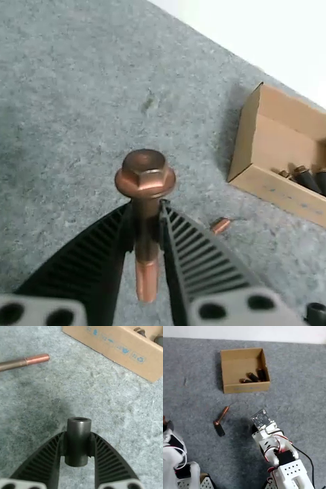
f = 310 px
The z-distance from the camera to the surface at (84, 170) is thirteen inches.
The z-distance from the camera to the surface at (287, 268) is fourteen inches.
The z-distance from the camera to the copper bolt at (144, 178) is four inches.
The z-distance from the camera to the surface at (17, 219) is eleven inches.
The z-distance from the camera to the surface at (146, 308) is eleven inches.
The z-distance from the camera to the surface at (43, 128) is thirteen inches.
